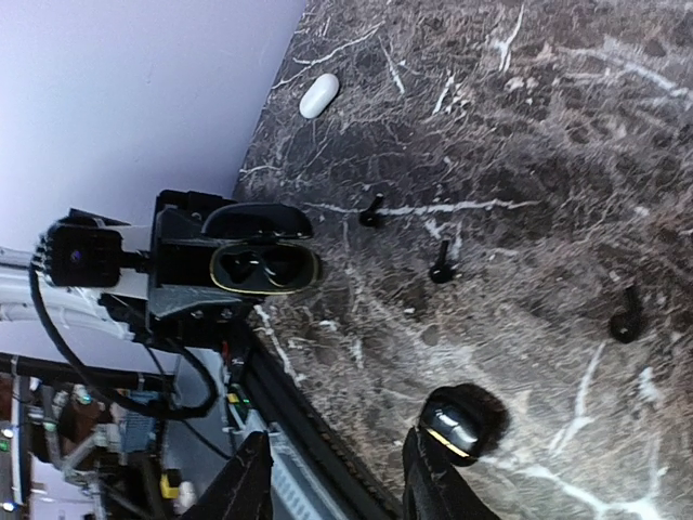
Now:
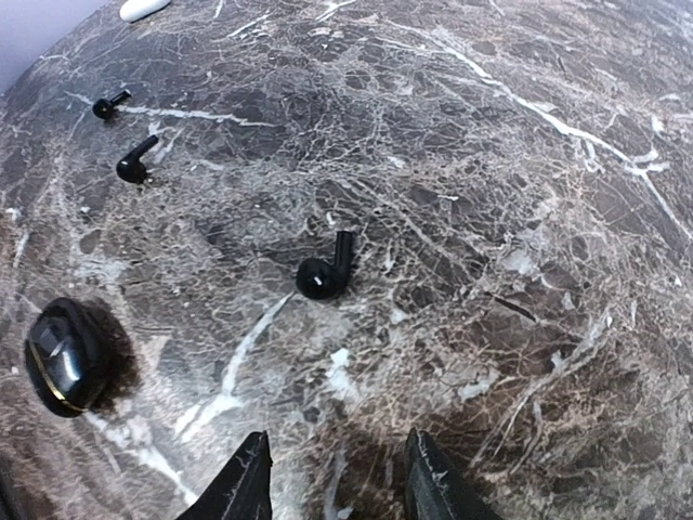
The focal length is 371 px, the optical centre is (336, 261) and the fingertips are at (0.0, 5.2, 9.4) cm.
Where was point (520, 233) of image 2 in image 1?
out of view
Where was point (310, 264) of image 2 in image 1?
[617, 321]
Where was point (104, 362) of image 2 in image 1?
[491, 422]
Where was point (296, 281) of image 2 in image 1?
[607, 330]
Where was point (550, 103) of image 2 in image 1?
out of view
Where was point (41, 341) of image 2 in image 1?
[438, 424]
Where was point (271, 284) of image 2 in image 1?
[591, 336]
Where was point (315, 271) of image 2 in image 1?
[622, 325]
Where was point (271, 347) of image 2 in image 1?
[603, 378]
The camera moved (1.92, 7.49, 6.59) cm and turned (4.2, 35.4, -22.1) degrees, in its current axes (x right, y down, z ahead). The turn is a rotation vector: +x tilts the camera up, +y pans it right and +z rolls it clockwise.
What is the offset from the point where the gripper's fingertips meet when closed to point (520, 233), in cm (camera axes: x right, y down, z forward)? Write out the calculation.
Same point in image 1: out of view, so can't triangulate
Depth by eye ≈ 13.5 cm
Right of the camera ≈ 7.3 cm
Down from the camera ≈ -1.1 cm
Offset = (right, down, depth) - fingertips = (7.3, -1.1, 13.5) - (0.0, 5.2, 9.4) = (7.3, -6.3, 4.1) cm
Between the fingers? no
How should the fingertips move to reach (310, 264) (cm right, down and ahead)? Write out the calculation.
Same point in image 1: (617, 321)
Lens distortion: too large to triangulate
Depth by eye ≈ 13.2 cm
Right of the camera = (x - centre x) · depth / focal length = (310 - 336) · 13.2 / 371 = -0.9 cm
Down from the camera = (y - centre y) · depth / focal length = (264 - 261) · 13.2 / 371 = 0.1 cm
Offset = (right, down, depth) - fingertips = (-0.9, 0.1, 13.2) - (0.0, 5.2, 9.4) = (-0.9, -5.1, 3.8) cm
Between the fingers? no
